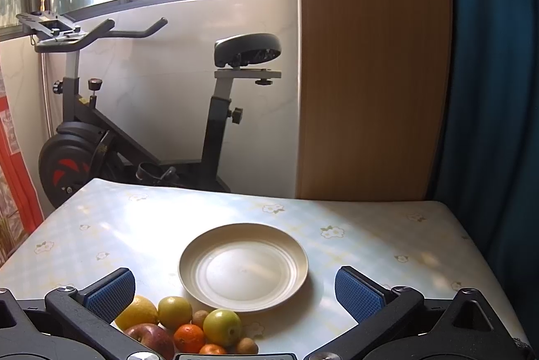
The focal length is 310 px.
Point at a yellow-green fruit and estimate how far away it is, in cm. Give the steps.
Location: (175, 311)
Opposite edges: (157, 314), (192, 314)
Span in the image = 192 - 157 = 35 px
True span ≈ 4.4 cm
Depth = focal length · true span / span in the image = 310 · 4.4 / 35 = 39.0 cm
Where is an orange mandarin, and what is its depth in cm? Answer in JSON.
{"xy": [189, 337], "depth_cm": 33.9}
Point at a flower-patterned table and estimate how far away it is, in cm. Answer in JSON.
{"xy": [373, 239], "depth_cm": 52.6}
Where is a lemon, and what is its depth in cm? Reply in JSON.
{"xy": [136, 312], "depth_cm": 35.6}
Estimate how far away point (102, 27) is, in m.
0.67
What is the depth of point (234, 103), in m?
1.22
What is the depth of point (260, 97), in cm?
118.7
